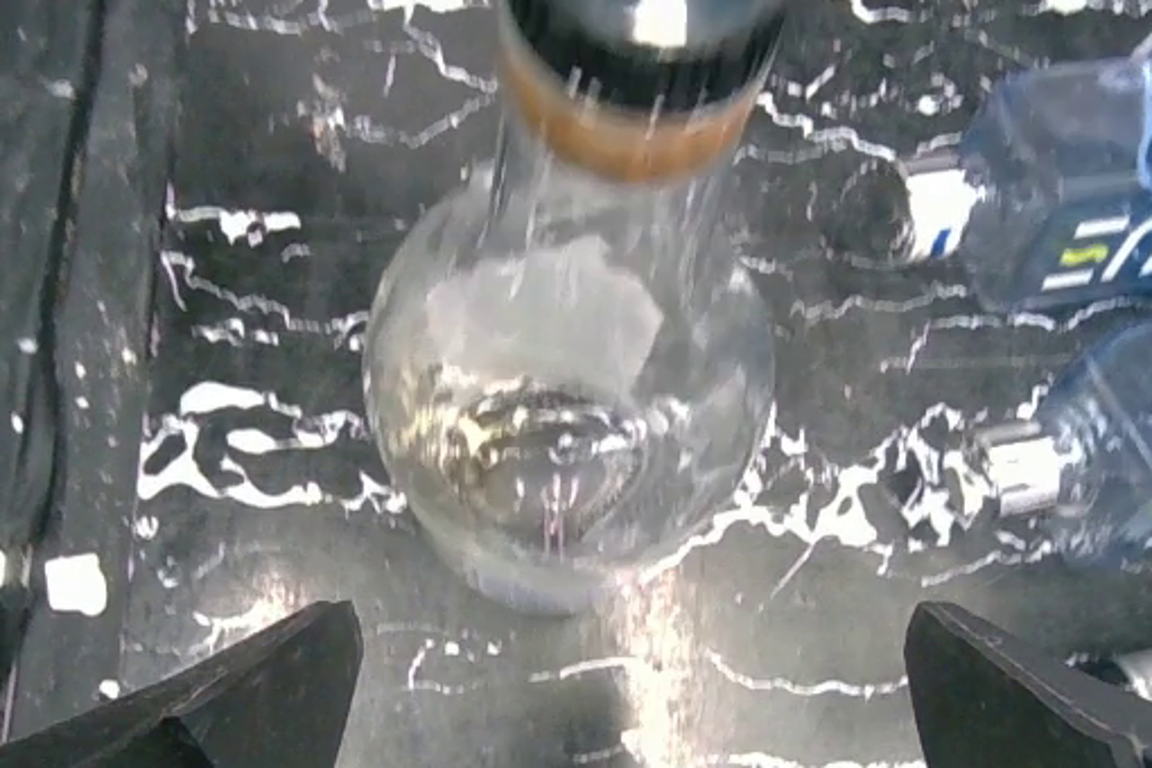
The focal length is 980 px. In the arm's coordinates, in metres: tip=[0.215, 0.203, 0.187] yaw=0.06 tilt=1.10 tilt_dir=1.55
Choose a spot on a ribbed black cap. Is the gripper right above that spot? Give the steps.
Ribbed black cap: at (651, 44)
Going straight down, the gripper lands at: (544, 671)
Gap right in the picture: about -0.009 m, after correcting for the viewing angle (in raw pixels, the point is right of the landing spot)
Gap up in the picture: about 0.047 m
Picture right, in the arm's axes = (cos(yaw), sin(yaw)) = (cos(0.06), sin(0.06)) = (0.998, 0.060)
Picture up, in the arm's axes = (-sin(yaw), cos(yaw)) = (-0.060, 0.998)
Move = gap right * picture right + gap up * picture up = -0.009 * (0.998, 0.060) + 0.047 * (-0.060, 0.998) = (-0.012, 0.046) m
New position = tip + move = (0.215, 0.203) + (-0.012, 0.046) = (0.203, 0.249) m
Distance to move = sqrt((-0.012)^2 + 0.046^2) = 0.048 m
Lined up (within 0.02 m)? 0.048 >= 0.02, so no
